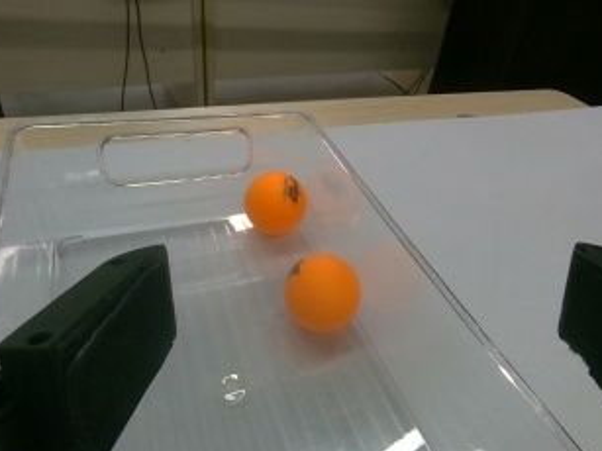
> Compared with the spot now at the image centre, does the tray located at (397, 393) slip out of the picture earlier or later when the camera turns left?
earlier
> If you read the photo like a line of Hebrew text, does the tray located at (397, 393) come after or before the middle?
before
